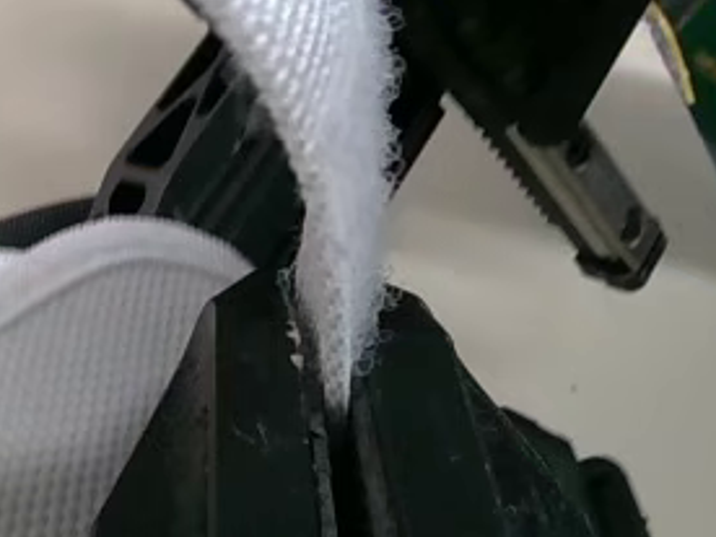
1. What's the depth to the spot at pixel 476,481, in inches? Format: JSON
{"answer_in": 2.6}
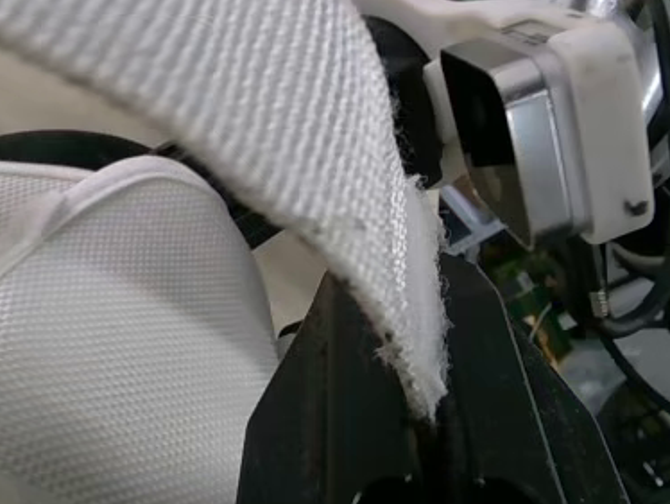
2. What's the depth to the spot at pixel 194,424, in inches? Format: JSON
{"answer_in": 4.5}
